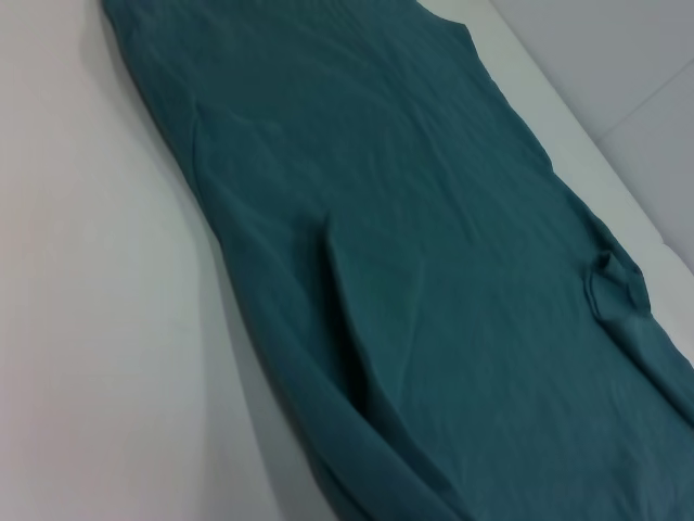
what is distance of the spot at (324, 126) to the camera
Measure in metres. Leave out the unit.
0.413
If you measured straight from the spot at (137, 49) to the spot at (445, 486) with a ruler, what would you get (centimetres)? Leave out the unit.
24.3
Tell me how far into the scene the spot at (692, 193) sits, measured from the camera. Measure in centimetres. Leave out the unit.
92.8
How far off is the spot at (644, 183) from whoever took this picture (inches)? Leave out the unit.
38.5
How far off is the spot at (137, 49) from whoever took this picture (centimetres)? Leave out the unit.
32.0
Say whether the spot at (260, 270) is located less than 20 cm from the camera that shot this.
no
